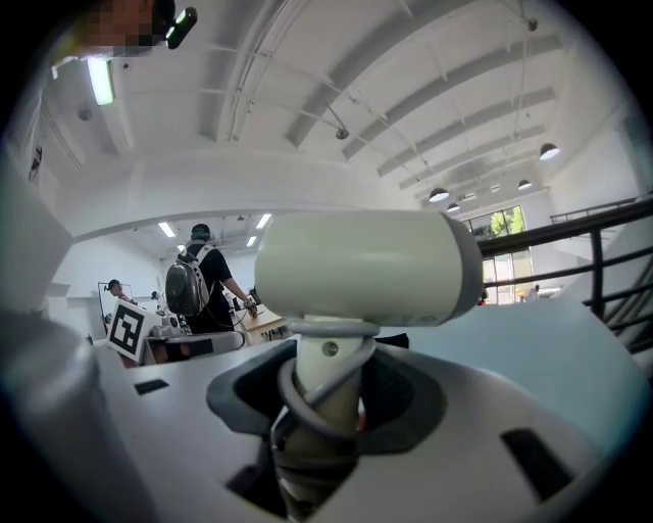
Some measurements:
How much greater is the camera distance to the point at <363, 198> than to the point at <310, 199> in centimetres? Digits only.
108

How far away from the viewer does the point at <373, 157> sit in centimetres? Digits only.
369

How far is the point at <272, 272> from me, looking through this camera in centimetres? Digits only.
7

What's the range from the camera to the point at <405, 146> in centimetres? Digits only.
327

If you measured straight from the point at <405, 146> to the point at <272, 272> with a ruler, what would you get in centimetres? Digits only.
495

